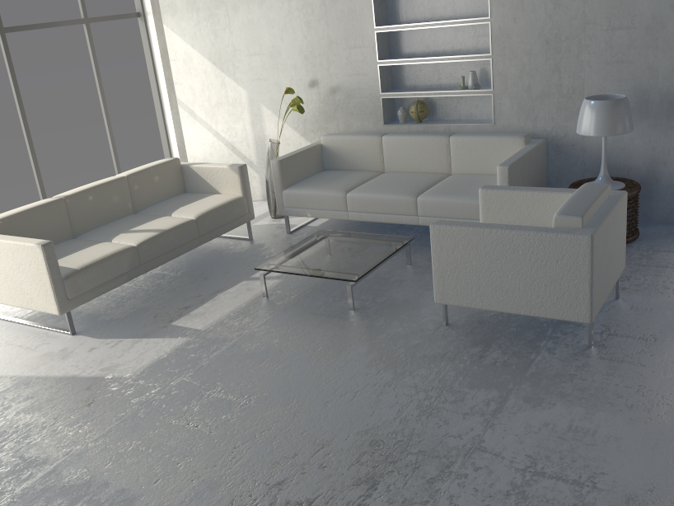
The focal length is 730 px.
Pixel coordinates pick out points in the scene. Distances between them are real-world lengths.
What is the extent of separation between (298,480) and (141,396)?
1.11 metres

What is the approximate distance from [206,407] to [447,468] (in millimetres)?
1203

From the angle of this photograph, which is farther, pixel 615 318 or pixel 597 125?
pixel 597 125

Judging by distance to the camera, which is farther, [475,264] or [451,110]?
[451,110]

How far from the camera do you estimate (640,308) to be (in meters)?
3.85

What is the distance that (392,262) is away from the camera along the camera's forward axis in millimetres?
4903

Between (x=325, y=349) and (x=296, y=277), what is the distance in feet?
3.62

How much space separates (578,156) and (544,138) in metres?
0.27

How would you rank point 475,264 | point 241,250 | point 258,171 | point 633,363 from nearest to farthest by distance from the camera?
point 633,363
point 475,264
point 241,250
point 258,171

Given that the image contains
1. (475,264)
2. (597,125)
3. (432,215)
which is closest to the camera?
(475,264)

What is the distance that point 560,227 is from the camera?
341cm

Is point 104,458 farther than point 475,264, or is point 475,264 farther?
point 475,264

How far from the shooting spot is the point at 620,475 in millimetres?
2619

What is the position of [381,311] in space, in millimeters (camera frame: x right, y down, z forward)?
(252, 337, 4174)

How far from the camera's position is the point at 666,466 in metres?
2.64

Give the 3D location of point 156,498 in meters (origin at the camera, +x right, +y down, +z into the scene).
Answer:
(-0.69, 0.94, 2.78)

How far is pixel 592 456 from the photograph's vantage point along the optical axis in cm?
273

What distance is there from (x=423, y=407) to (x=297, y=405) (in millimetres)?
577

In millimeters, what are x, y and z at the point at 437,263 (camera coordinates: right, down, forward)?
(514, 53, 3724)

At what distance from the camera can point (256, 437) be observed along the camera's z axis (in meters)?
3.10

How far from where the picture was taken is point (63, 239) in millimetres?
4920

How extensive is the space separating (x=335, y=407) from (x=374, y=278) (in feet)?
4.98

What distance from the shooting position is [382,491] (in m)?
2.67
